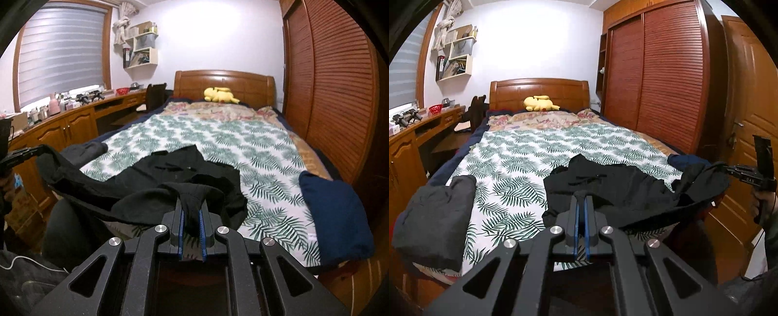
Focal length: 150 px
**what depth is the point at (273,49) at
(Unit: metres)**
Close to 1.43 meters.

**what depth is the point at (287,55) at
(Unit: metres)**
Close to 1.12 meters.

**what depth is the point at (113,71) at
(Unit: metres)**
Close to 1.83 meters.

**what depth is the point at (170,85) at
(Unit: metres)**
Close to 2.17 meters.

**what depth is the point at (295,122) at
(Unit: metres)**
Close to 1.17 meters.

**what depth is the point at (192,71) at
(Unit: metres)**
Close to 1.94 meters.

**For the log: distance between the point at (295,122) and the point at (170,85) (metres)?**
Approximately 1.87 meters.

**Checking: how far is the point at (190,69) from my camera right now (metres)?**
It's roughly 1.97 meters from the lens.

